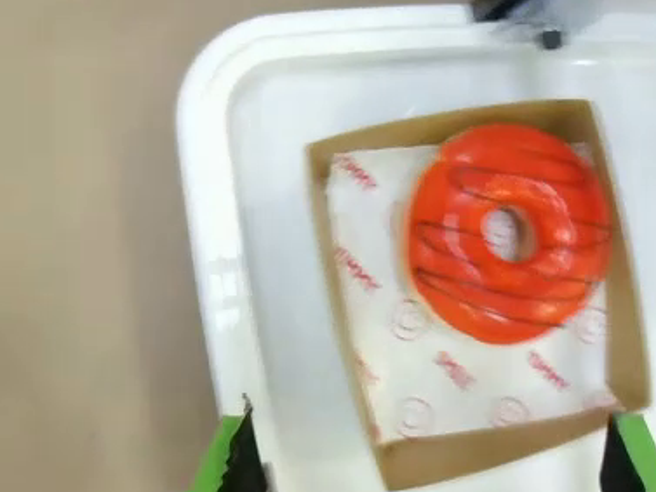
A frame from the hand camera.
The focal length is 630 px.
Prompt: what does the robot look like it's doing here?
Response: It seems to be picking up or placing a donut in a lined box.

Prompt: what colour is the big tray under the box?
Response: The tray is white.

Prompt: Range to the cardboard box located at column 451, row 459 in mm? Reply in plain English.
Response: It's about 252 millimetres away.

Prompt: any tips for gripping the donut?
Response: Grip it gently by its outer sides so you don't squash it or smear the top.

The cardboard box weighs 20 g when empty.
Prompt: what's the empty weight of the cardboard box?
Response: 20 g

